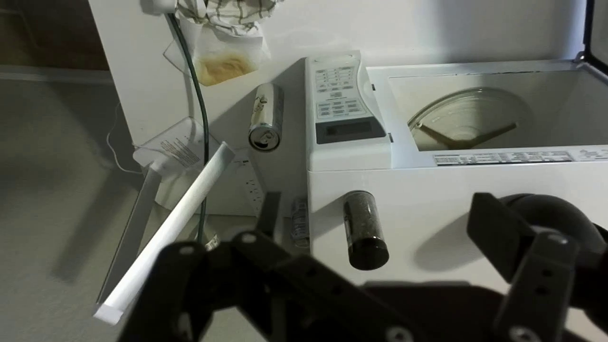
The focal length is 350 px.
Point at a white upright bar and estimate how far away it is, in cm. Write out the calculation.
Position in the image: (167, 233)
Edges: (104, 321), (231, 150)
Size in pixels = sqrt((231 - 104)**2 + (321 - 150)**2) = 213 px
Actual size ~ 32.0 cm
Distance from the camera = focal length * actual size / size in pixels = 350 * 32.0 / 213 = 52.6 cm
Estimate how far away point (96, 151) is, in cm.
106.9
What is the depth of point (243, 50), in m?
0.624
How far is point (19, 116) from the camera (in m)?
1.184
